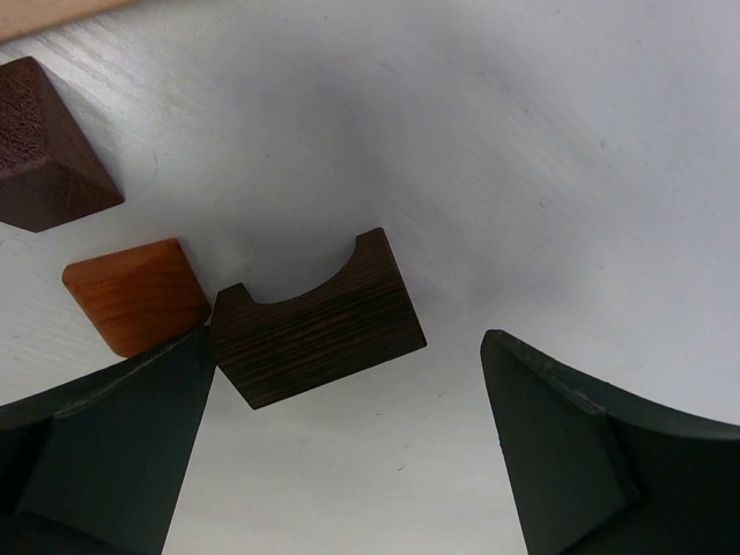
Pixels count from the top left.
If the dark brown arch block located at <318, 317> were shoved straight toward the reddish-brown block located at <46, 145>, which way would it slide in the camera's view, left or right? left
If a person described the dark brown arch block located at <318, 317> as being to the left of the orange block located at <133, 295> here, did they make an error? yes
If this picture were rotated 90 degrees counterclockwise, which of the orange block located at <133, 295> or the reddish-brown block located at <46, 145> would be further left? the reddish-brown block
